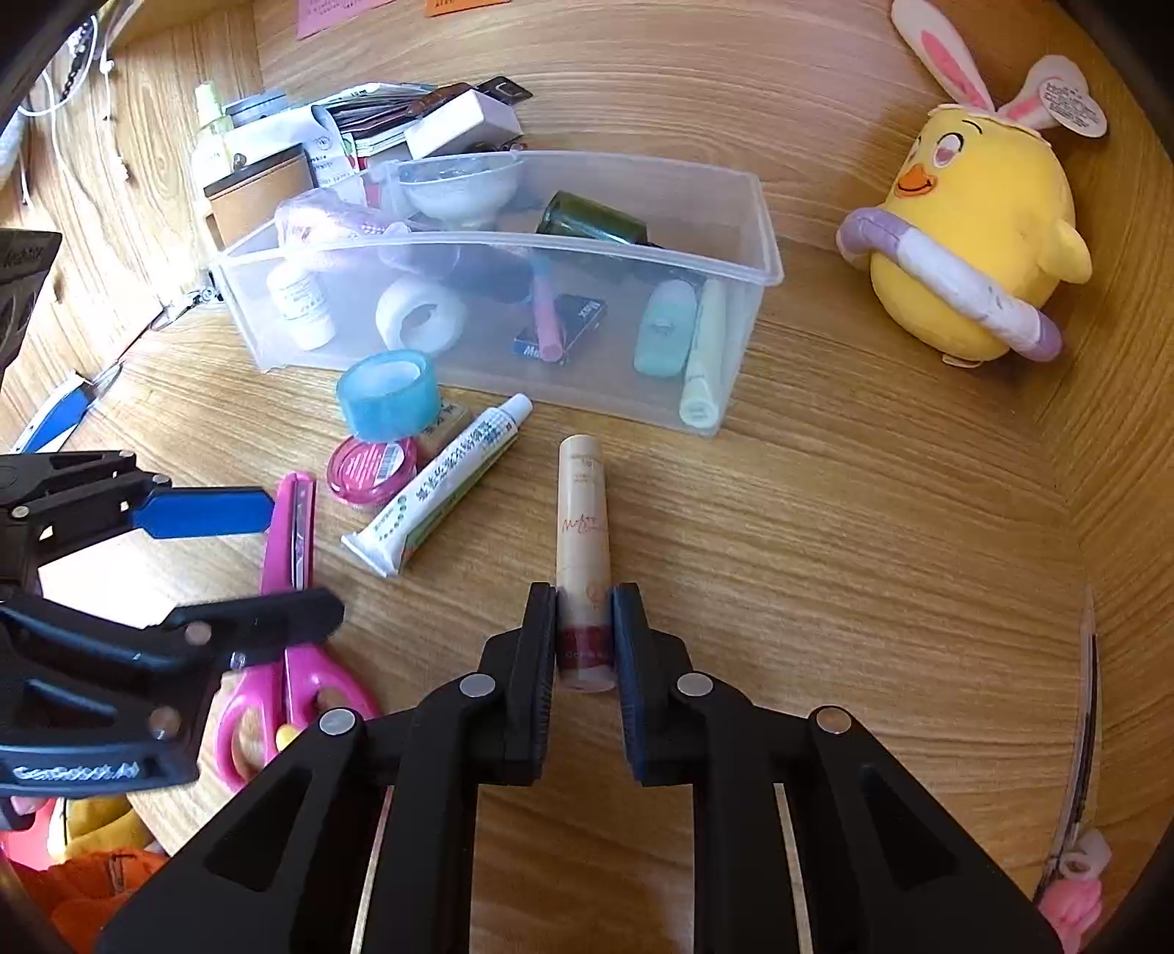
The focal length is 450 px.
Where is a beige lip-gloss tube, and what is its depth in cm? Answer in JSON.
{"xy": [585, 558], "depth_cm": 12.5}
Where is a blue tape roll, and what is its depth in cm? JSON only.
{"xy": [389, 395], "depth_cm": 14.4}
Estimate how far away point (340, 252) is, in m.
0.141
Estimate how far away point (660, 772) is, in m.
0.064
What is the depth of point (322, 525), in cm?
15.0
